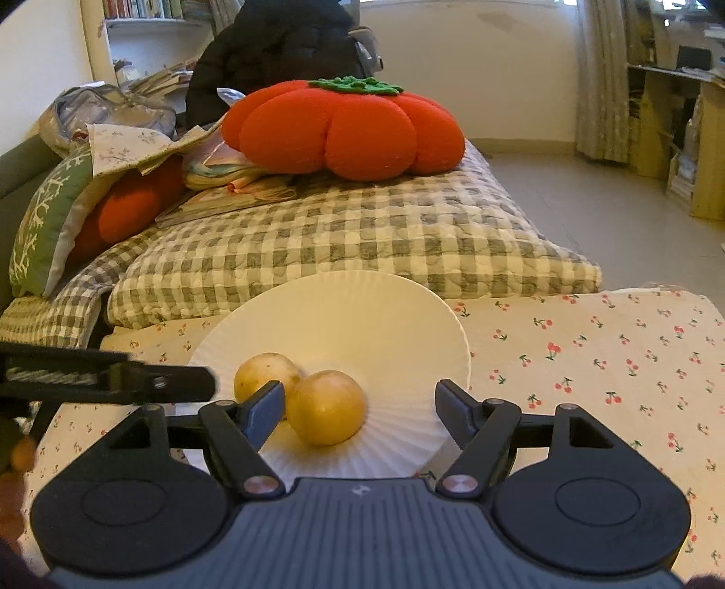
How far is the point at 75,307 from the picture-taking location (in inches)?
13.40

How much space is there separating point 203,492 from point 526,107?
2336 mm

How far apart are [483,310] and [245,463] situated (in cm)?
26.5

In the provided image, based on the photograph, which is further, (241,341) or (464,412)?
(241,341)

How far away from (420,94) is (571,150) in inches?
41.67

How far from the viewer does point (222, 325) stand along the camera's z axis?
0.276m

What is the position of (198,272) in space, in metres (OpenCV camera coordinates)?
(-0.182, -0.039, 0.348)

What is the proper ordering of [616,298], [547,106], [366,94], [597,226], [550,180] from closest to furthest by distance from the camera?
[616,298] < [366,94] < [597,226] < [550,180] < [547,106]

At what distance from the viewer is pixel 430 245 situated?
1.009 feet

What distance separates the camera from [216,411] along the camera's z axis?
8.6 centimetres

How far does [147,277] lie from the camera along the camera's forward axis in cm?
35.8

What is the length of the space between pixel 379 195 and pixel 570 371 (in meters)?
0.271

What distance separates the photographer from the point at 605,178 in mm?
1413

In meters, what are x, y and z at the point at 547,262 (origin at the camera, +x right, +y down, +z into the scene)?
(0.180, -0.043, 0.288)

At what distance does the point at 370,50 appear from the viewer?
0.866 metres

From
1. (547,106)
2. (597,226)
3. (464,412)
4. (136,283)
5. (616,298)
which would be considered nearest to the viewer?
(464,412)

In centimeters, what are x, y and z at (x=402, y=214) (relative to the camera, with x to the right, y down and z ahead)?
(4.3, -9.4, 33.0)

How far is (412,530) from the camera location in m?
0.045

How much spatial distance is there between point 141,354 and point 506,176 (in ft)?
5.794

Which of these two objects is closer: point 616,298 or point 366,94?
point 616,298

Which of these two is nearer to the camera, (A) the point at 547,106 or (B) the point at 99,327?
(B) the point at 99,327

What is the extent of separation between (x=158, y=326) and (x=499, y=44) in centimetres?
223.8

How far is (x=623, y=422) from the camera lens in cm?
17.9
